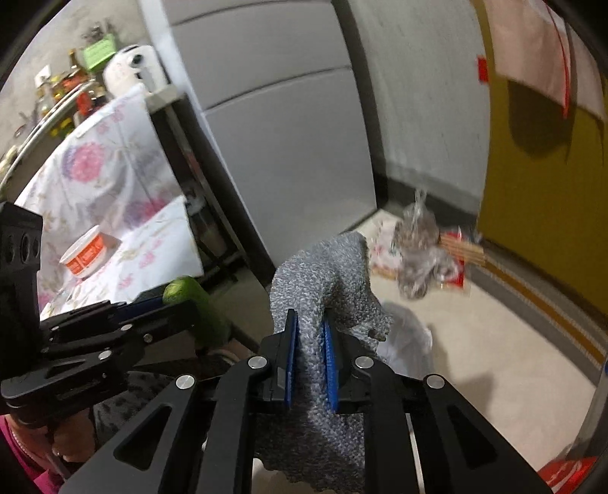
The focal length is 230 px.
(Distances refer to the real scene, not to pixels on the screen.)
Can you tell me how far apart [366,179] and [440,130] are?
0.34 metres

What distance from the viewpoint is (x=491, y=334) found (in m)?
0.47

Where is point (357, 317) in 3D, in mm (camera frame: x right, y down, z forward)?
(32, 37, 143)

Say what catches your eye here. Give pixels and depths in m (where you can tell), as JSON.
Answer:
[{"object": "gray knit rag", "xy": [323, 281], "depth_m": 0.127}, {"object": "orange-and-white cup", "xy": [88, 254]}, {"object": "flowered tabletop", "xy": [160, 243], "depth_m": 0.299}]

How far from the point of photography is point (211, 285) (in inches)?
35.64

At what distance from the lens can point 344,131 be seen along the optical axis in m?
0.67

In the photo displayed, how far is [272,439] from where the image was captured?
0.244 feet

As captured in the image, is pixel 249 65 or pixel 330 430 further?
pixel 249 65

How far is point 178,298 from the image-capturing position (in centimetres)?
13.4

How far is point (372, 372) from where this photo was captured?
7.3 centimetres

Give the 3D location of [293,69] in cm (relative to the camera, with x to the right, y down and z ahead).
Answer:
(-3.6, -50.6, 47.6)

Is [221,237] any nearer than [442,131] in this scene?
No

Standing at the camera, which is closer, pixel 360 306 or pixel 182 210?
pixel 360 306

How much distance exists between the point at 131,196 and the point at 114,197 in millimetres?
52

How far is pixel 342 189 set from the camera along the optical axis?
790 mm

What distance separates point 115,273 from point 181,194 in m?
0.28

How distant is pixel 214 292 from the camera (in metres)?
0.89

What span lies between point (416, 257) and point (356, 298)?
569 mm
